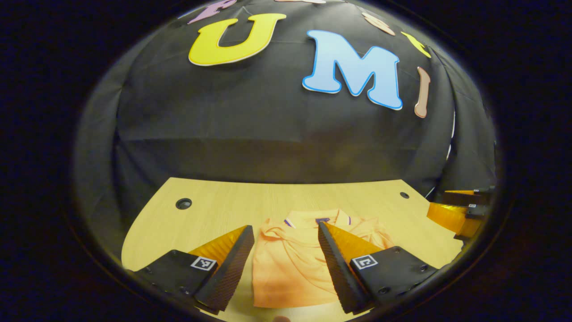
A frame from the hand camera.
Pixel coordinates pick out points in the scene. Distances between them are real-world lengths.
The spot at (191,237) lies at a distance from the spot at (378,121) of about 65.0 cm.
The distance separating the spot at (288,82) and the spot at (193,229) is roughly 47.7 cm.
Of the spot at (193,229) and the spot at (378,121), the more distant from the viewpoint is the spot at (378,121).
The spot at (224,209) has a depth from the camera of 34.0 cm.
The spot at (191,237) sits 23.0 cm from the camera.
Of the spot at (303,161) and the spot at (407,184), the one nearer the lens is the spot at (303,161).
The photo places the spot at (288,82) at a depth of 31.5 cm.
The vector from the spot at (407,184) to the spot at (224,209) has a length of 81.8 cm.
